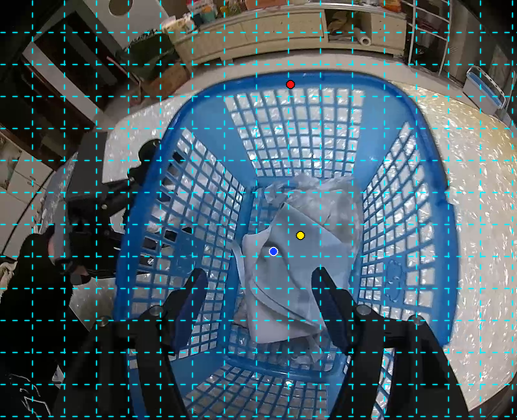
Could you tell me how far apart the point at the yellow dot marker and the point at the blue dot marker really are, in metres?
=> ~0.023 meters
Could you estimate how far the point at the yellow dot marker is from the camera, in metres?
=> It's roughly 0.143 meters from the lens.
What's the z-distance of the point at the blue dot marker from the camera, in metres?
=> The camera is 0.144 meters from the point at the blue dot marker.
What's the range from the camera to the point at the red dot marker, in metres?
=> Estimated at 0.115 meters.
